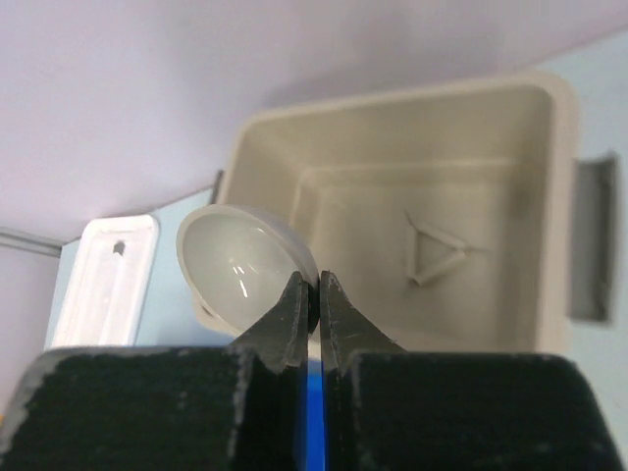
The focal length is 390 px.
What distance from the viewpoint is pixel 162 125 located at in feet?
1.523

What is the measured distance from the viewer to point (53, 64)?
0.367 m

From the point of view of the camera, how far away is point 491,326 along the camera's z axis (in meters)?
0.347

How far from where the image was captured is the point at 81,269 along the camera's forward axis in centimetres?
72.0

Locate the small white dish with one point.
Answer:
(240,270)

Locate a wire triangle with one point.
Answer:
(437, 253)

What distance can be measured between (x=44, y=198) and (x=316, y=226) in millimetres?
478

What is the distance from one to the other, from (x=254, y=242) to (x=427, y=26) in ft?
0.999

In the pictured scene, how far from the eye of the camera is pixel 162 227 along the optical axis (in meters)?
0.649

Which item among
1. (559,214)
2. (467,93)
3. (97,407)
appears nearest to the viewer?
(97,407)

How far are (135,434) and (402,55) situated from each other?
41.7 centimetres

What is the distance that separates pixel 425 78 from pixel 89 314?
0.663 meters

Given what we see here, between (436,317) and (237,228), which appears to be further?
(436,317)

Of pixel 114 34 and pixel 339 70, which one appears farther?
pixel 339 70

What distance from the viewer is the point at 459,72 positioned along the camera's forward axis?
1.343 ft

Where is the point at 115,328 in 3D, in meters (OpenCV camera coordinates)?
(-0.336, 0.149, 0.630)

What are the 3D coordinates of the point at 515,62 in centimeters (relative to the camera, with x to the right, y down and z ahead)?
(20.9, -18.6, 40.2)

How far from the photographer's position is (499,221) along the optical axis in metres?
0.369

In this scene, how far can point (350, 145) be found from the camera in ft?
1.261
